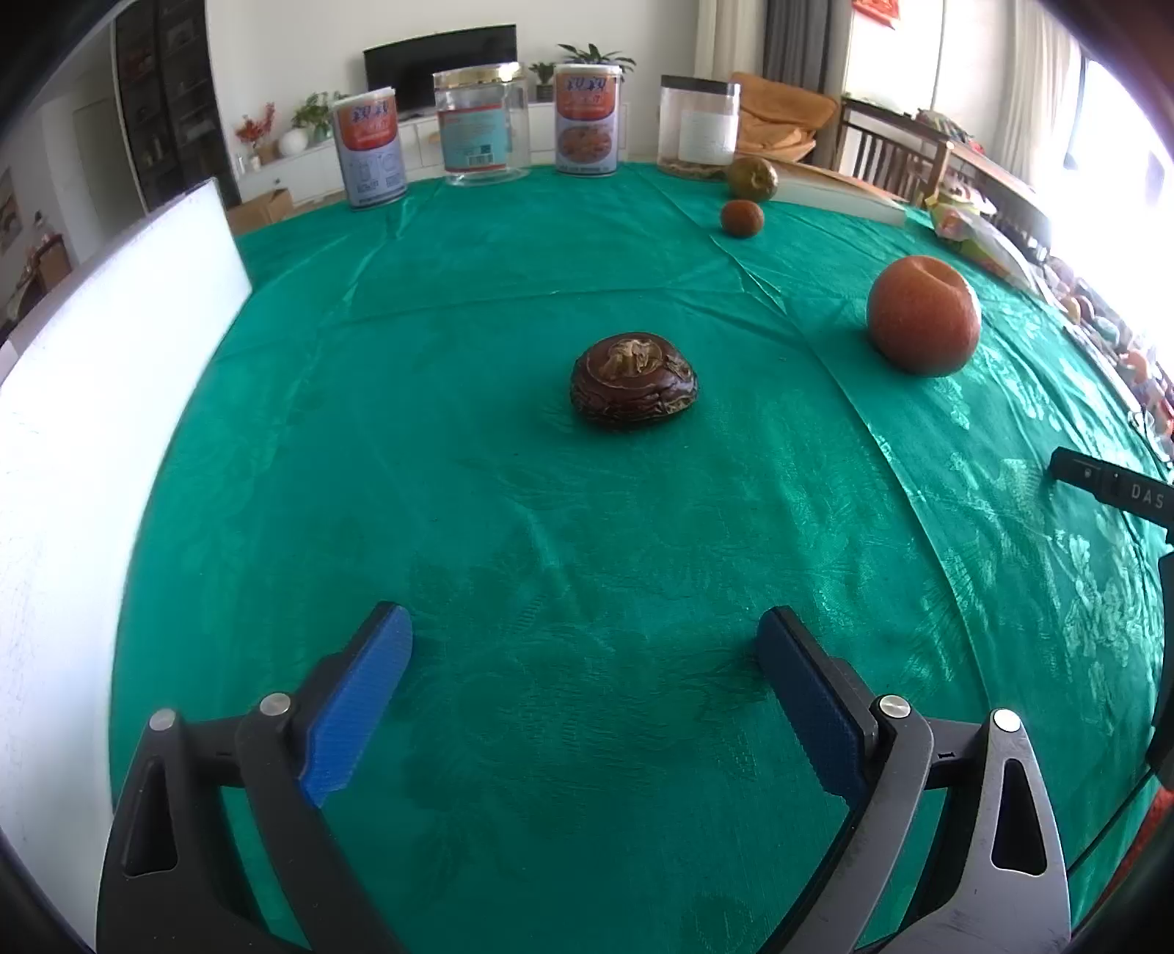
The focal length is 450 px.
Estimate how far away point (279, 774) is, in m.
0.05
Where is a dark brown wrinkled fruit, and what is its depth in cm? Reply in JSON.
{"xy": [629, 379], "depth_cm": 14.6}
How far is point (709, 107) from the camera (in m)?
0.32
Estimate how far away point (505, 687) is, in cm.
10.6
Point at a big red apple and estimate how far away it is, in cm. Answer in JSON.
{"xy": [923, 310], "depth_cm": 15.7}
